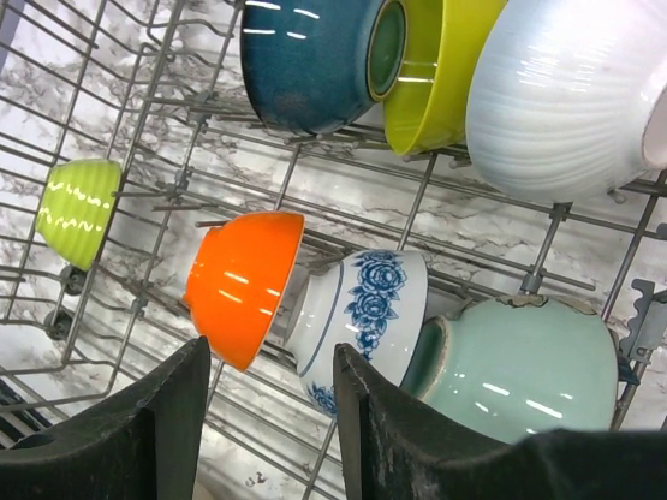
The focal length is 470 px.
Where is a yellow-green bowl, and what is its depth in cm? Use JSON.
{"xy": [76, 203], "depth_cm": 38.8}
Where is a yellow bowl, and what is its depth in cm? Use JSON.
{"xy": [447, 30], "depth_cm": 23.1}
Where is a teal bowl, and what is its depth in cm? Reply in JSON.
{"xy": [514, 367], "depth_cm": 21.4}
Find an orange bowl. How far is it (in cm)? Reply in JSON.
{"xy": [244, 259], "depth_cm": 28.8}
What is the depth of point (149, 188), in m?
0.454
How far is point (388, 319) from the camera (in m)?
0.241
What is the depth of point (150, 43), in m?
0.525
